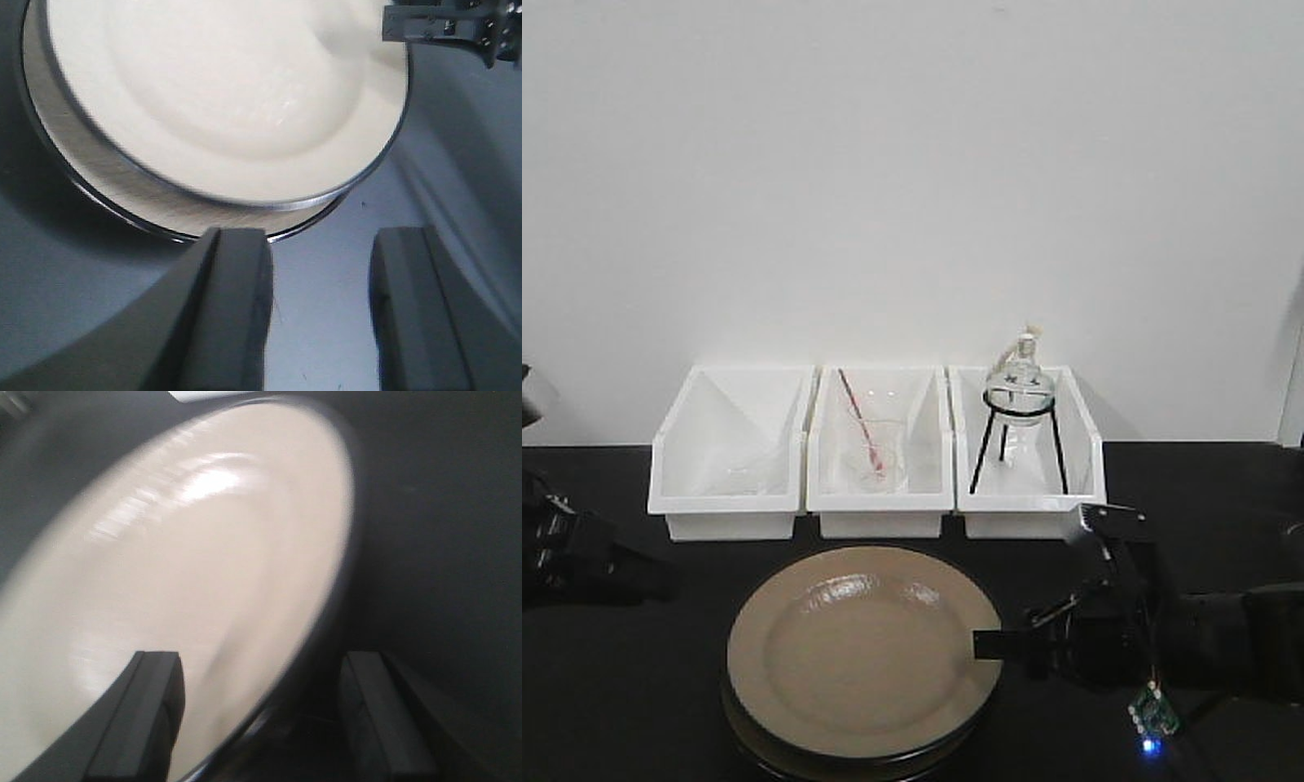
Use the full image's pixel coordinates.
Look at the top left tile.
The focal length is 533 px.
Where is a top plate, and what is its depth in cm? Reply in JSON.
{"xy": [210, 40], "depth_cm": 34.0}
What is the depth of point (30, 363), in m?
0.27
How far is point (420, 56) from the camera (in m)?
0.51
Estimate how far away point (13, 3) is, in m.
0.34
